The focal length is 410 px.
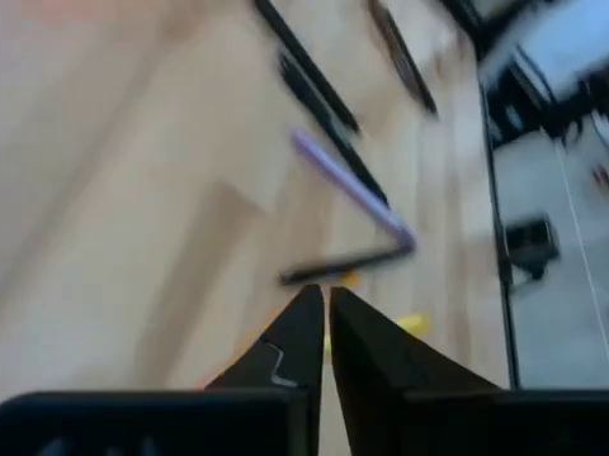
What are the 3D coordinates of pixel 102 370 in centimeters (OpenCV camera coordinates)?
(-7.5, 5.3, 14.8)

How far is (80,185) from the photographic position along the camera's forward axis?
16.2 centimetres

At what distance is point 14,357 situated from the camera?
13.2 cm

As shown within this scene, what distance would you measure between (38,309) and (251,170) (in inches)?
4.78

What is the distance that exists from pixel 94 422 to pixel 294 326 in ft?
0.158

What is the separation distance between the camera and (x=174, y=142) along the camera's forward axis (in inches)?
7.75

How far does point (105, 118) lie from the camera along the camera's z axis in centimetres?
17.8

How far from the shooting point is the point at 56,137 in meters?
0.162

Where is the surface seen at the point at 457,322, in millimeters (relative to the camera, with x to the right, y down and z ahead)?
(116, 72, 315)

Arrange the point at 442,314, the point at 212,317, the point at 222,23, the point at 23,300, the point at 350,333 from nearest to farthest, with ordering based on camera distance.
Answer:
the point at 350,333 < the point at 23,300 < the point at 212,317 < the point at 222,23 < the point at 442,314

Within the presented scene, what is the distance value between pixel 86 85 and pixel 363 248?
0.584 feet

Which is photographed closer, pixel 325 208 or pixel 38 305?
pixel 38 305

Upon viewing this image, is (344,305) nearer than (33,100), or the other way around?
(344,305)

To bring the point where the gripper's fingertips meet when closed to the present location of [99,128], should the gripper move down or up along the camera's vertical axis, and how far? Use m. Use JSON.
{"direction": "up", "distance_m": 0.063}

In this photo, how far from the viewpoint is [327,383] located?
0.213m

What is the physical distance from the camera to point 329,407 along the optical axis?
209mm

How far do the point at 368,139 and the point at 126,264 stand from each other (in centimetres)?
20.5

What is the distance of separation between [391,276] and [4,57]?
9.31 inches

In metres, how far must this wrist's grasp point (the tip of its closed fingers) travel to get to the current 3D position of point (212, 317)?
0.090

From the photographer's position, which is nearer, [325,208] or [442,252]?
[325,208]

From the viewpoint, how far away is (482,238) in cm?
38.6

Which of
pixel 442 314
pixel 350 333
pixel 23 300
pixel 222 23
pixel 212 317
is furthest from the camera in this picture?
pixel 442 314

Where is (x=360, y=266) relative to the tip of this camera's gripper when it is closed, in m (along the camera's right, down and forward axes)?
(0.029, 0.004, 0.149)

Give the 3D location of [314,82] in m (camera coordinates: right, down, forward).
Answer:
(0.006, -0.101, 0.286)

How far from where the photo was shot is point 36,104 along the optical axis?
0.524 feet

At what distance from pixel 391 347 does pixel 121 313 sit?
0.124 metres

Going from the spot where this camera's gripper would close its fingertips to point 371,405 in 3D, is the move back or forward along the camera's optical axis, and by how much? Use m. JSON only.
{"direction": "back", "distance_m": 0.040}
